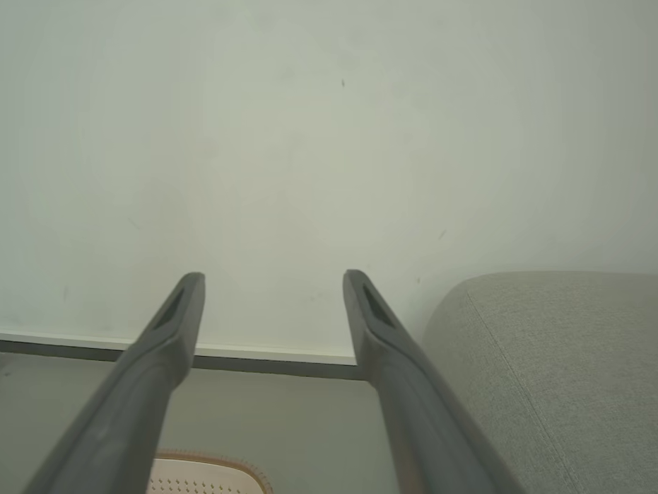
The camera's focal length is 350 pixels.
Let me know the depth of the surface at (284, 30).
509 mm.
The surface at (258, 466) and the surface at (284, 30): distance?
683 mm.
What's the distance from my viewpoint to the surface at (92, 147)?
569 mm.
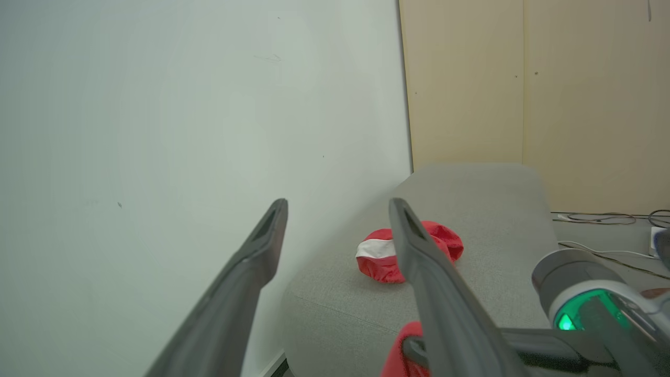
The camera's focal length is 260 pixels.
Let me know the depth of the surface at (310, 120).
770 mm.
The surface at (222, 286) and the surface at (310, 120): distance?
750 mm.
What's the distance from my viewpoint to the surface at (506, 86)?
937 mm.
